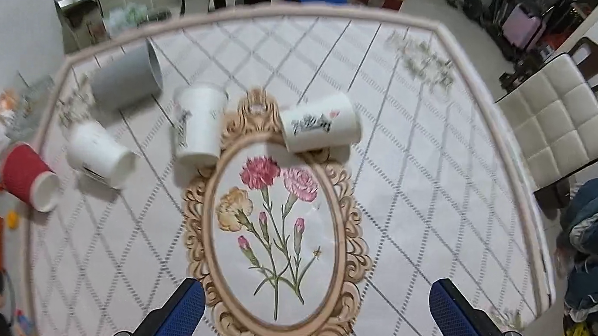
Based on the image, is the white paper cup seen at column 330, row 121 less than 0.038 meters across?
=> Nope.
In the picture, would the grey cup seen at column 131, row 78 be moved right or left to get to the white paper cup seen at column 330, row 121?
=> Right.
